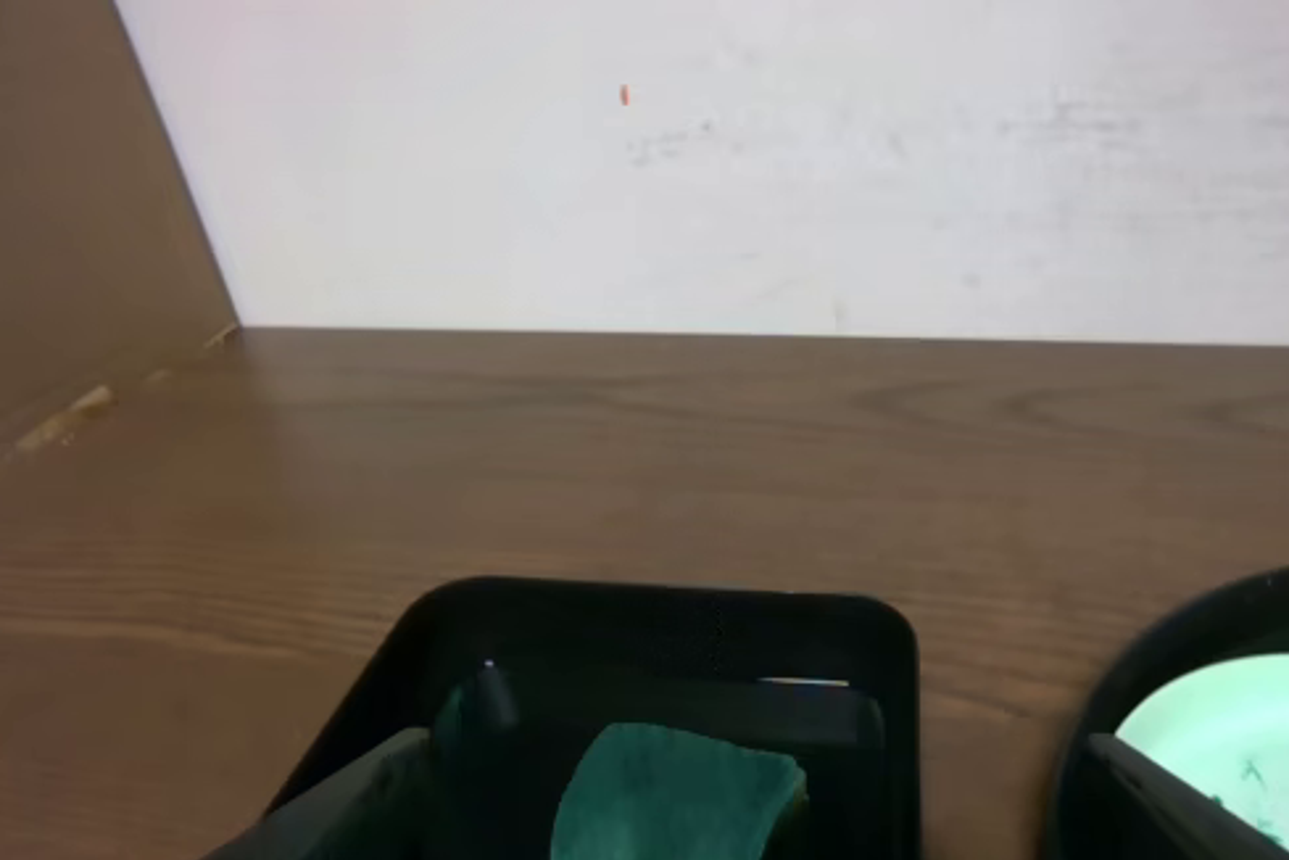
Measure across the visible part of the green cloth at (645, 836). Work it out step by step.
True size ~ 6.4 cm
Opposite edges: (554, 836), (771, 836)
Apparent size = 771 - 554 = 217 px
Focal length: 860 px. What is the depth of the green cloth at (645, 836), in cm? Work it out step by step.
Depth = focal length * true size / apparent size = 860 * 6.4 / 217 = 25.4 cm
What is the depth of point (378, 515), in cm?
45.3
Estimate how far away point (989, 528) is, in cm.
41.5
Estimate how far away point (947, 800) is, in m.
0.286
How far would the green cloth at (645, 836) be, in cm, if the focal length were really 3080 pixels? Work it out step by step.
Depth = focal length * true size / apparent size = 3080 * 6.4 / 217 = 90.8 cm
